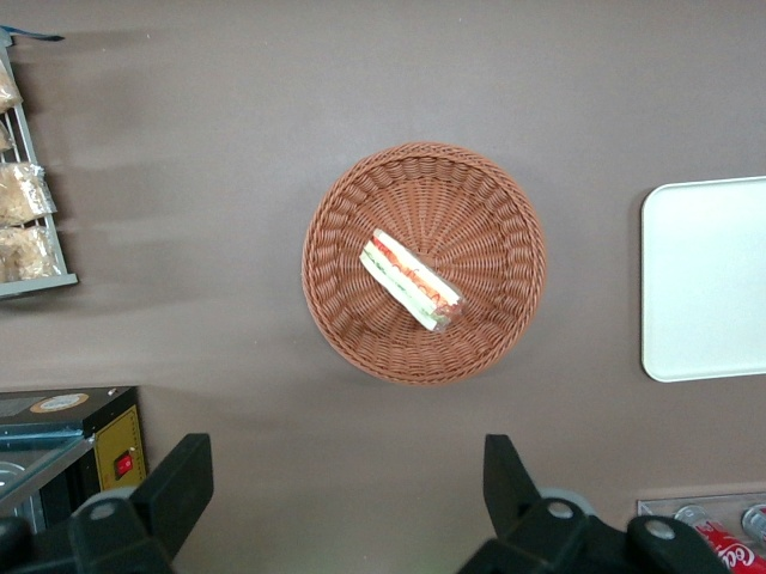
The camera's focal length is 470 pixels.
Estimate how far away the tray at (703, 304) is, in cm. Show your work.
Real size ≈ 26.4 cm
Edges: (704, 182), (704, 378)
Size in pixels = 378 - 182 = 196 px
Distance from the camera = focal length · real size / size in pixels = 470 · 26.4 / 196 = 63.3 cm
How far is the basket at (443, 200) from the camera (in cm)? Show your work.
Real size ≈ 29.0 cm
Edges: (370, 372), (478, 156)
Size in pixels = √((478 - 370)² + (372 - 156)²) = 241 px
Distance from the camera = focal length · real size / size in pixels = 470 · 29.0 / 241 = 56.6 cm
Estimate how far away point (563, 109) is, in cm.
58.4
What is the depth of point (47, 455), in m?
0.492
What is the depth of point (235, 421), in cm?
64.1
